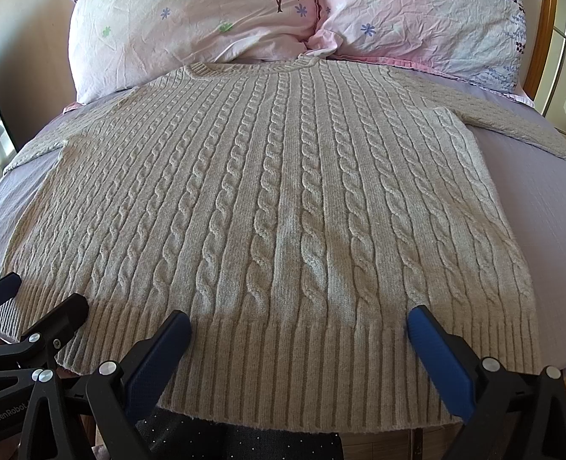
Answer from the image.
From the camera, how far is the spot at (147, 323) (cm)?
11.2

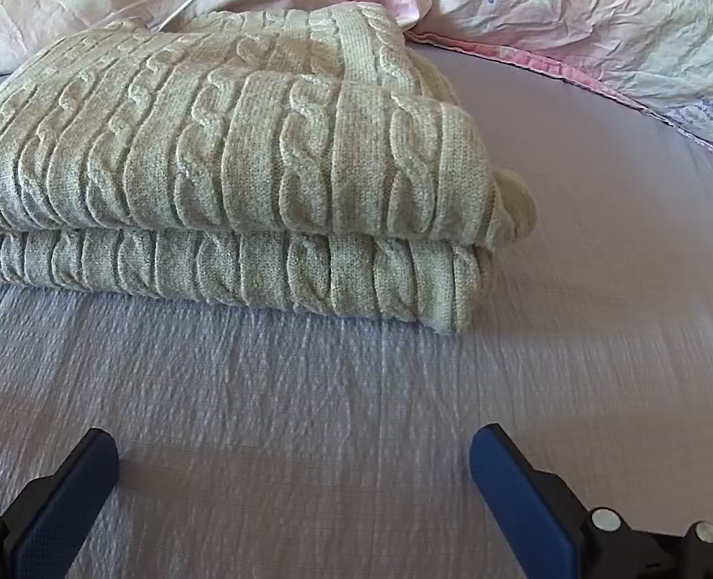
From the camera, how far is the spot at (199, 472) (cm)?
9.8

